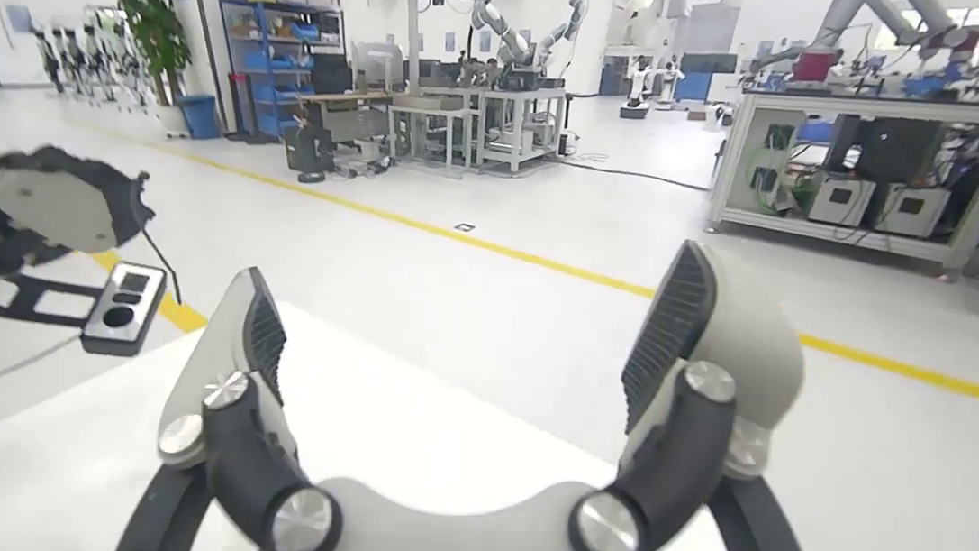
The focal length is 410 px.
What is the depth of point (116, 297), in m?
0.305
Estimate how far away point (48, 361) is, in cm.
148.3
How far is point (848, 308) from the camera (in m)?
1.896
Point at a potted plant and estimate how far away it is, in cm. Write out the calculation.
Position in the image: (149, 12)
Edges: (136, 41), (180, 23)
Apparent size = √((180 − 136)² + (41 − 23)²) = 48 px
True size ≈ 49.8 cm
Distance from the camera = focal length × true size / apparent size = 410 × 49.8 / 48 = 425.4 cm
